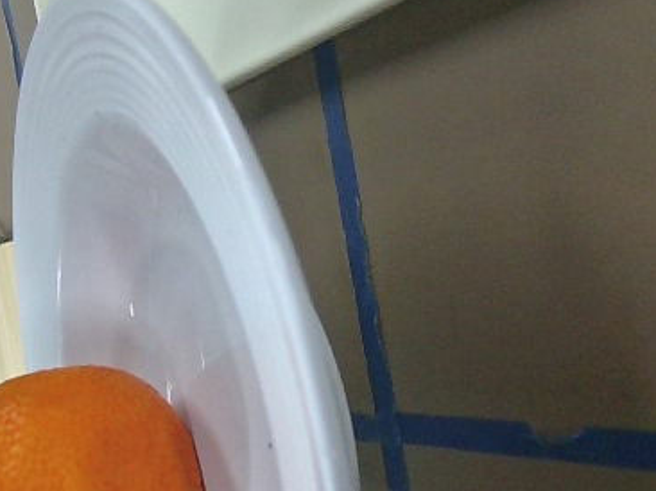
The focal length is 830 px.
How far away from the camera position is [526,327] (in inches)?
8.59

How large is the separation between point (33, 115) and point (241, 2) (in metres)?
0.087

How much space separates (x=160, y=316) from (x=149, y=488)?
0.052 meters

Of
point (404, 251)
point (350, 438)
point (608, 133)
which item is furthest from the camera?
point (404, 251)

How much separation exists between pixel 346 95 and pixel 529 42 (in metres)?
0.065

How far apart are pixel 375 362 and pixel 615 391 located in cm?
8.0

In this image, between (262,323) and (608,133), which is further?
(608,133)

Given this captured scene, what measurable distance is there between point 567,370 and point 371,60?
103 millimetres

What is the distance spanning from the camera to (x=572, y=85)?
0.199 m

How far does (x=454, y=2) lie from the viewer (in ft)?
0.723

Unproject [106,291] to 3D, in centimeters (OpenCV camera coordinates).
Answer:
(-6.7, 1.4, 24.8)

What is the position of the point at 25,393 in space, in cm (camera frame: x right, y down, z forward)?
(-7.8, 3.8, 20.6)

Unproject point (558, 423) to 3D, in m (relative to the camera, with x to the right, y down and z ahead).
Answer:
(0.059, 0.046, 0.215)

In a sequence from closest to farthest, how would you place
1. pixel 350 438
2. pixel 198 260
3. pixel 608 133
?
1. pixel 350 438
2. pixel 608 133
3. pixel 198 260

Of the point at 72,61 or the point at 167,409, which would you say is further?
the point at 167,409

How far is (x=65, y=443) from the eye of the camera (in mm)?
197

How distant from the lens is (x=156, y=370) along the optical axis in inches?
9.52

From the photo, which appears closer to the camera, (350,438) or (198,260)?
(350,438)

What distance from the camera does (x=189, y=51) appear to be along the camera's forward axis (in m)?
0.142

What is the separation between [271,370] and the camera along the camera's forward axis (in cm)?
12.2

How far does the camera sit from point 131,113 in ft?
0.636

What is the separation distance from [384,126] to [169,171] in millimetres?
70

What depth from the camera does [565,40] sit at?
0.653 feet
